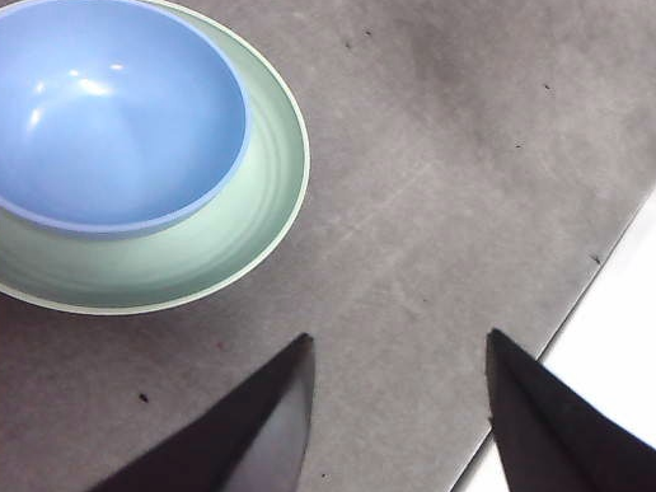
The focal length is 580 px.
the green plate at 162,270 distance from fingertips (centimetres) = 20.2
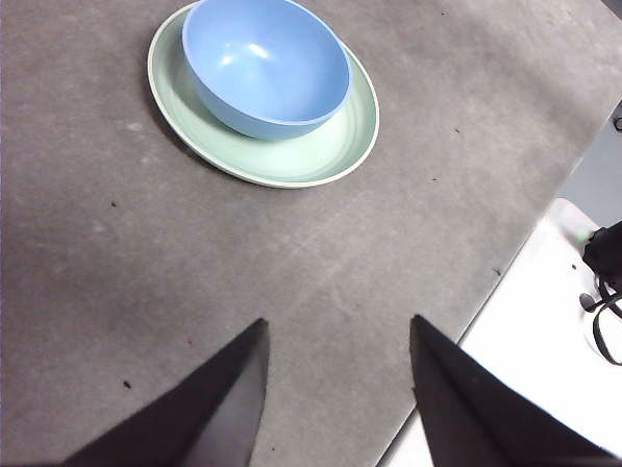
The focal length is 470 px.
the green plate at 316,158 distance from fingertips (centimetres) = 30.5
